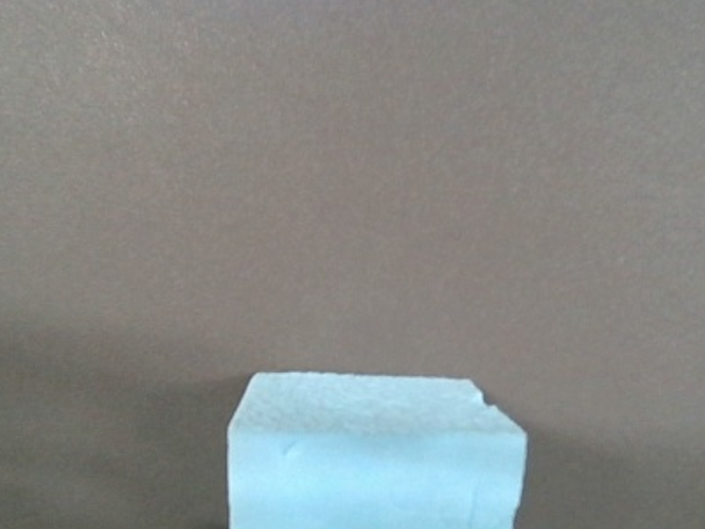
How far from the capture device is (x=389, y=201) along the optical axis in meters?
0.184

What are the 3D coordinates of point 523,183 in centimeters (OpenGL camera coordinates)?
(4.5, 2.1, -18.3)

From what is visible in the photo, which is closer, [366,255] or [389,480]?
[389,480]

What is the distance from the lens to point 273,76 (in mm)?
183

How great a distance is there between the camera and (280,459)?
13.1cm

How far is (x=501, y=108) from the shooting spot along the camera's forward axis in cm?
18.3

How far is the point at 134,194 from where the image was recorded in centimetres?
18.3

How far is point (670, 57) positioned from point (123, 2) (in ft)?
0.470

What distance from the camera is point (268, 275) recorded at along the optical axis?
0.184 m

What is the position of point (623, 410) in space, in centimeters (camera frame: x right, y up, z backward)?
(7.4, -4.0, -18.5)

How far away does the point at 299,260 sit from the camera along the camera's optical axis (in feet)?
0.603

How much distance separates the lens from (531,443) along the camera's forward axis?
18.5cm

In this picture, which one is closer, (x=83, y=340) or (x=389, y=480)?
(x=389, y=480)

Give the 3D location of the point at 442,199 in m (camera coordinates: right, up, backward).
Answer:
(0.024, 0.017, -0.184)

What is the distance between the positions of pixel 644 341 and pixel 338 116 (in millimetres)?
102

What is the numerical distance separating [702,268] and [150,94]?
0.154m

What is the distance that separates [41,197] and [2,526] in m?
0.095

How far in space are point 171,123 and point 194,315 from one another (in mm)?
52

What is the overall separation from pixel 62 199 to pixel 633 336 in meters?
0.159

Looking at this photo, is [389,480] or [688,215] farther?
[688,215]

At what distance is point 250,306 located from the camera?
184 mm
